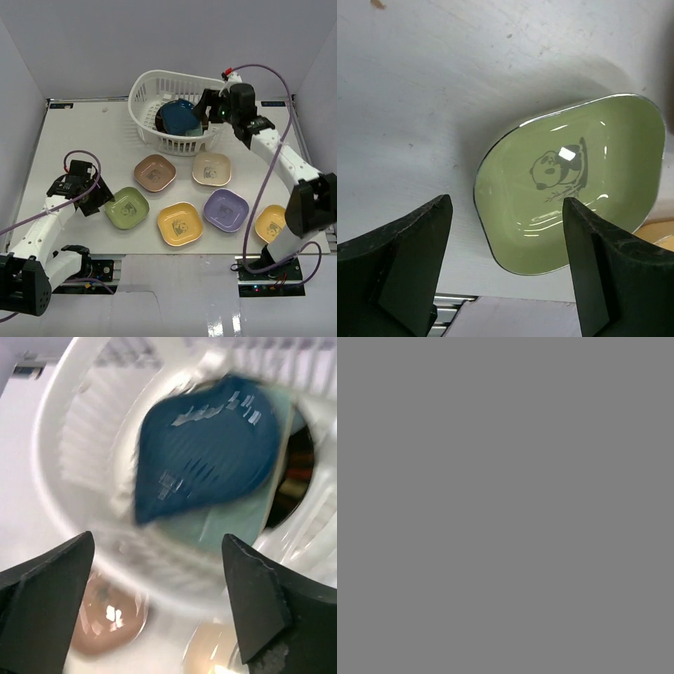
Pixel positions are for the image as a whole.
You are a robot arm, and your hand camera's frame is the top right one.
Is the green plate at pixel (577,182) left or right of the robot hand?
right
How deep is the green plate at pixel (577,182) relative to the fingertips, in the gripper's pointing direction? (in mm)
63
